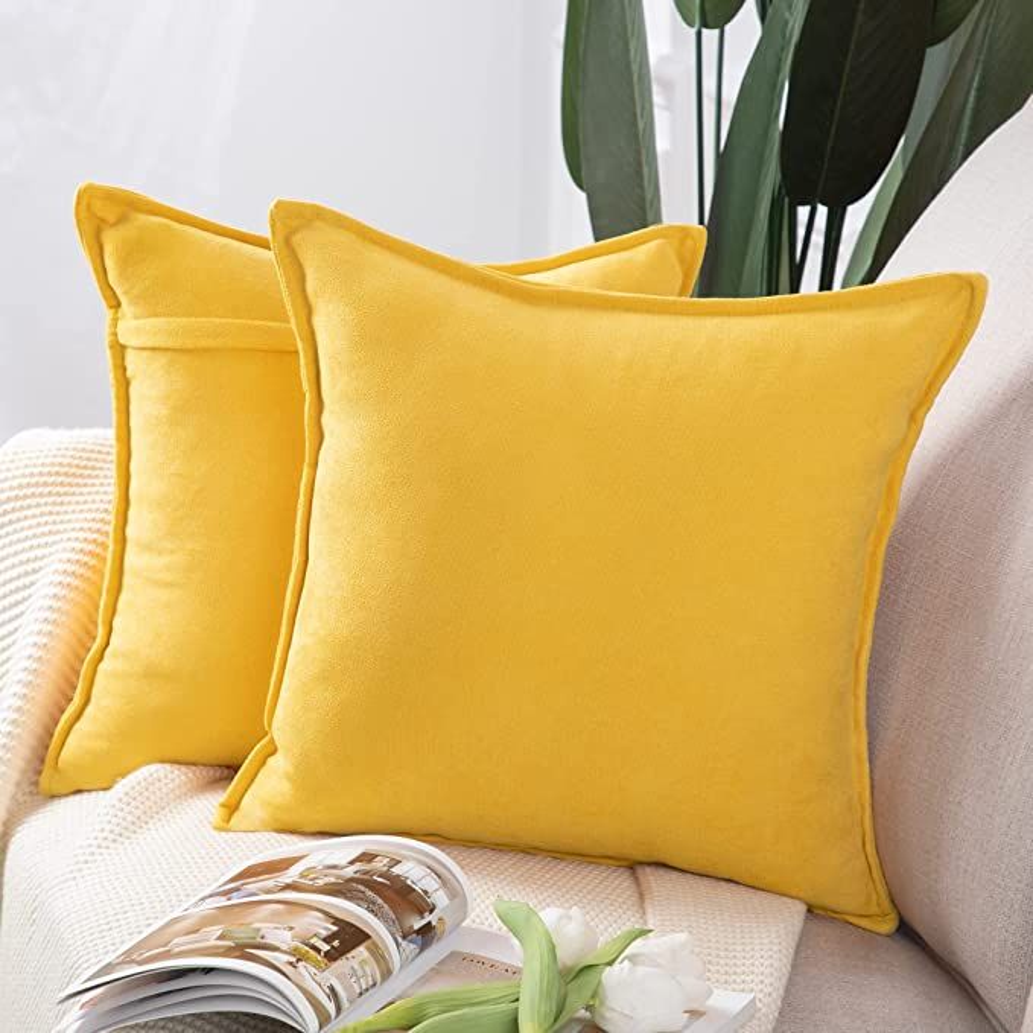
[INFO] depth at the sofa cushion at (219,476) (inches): 63
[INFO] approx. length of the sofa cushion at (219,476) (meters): 0.46
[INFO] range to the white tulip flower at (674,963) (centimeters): 117
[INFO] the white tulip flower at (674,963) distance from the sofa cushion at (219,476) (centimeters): 61
